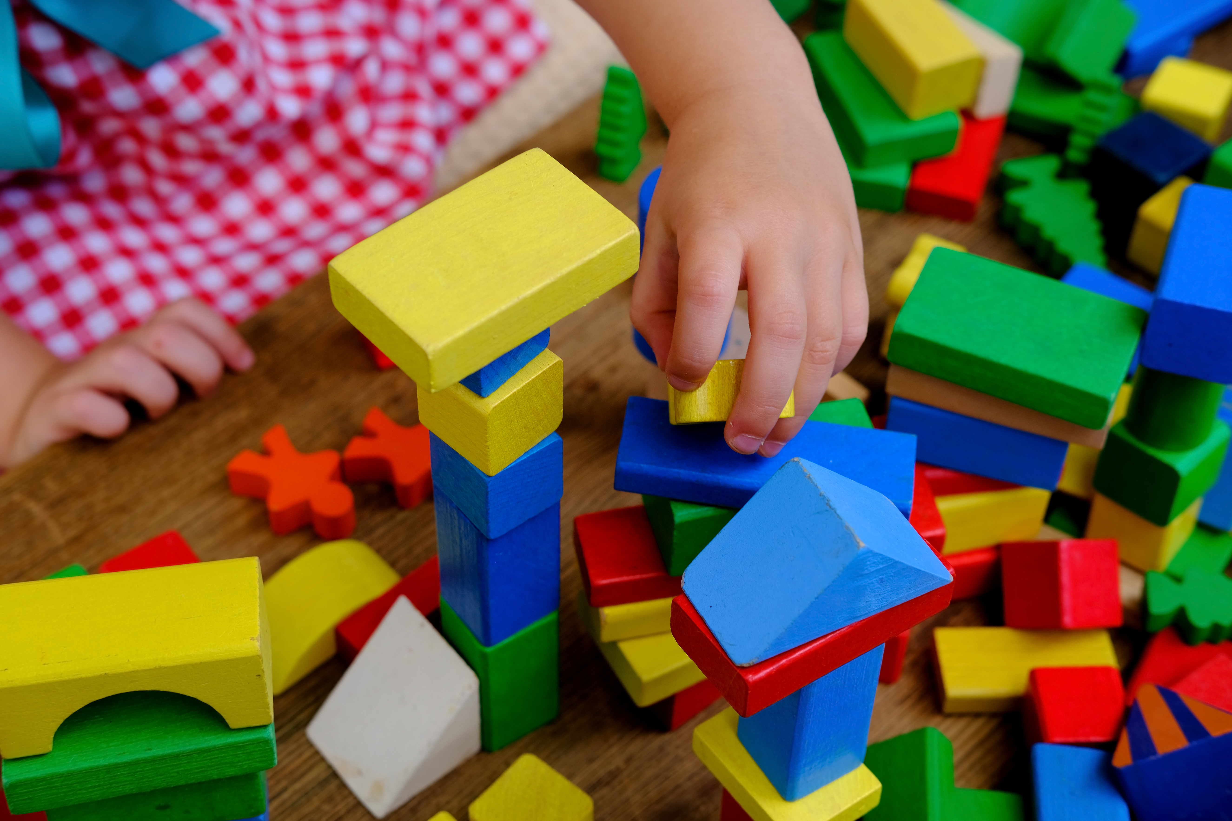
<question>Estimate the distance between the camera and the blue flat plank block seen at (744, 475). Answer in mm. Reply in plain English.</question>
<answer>Around 424 millimeters.</answer>
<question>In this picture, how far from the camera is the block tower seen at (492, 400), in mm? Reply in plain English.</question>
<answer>Maybe 383 millimeters.</answer>
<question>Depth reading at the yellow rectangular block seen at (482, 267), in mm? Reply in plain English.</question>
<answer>The depth is 361 millimeters.</answer>
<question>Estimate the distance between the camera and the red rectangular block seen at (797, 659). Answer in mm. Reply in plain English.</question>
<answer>Roughly 358 millimeters.</answer>
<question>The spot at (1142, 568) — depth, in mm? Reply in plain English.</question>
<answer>I'd estimate 510 millimeters.</answer>
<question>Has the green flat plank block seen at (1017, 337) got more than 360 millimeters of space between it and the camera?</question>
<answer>Yes</answer>
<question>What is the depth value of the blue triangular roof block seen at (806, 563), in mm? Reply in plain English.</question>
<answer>Somewhere near 349 millimeters.</answer>
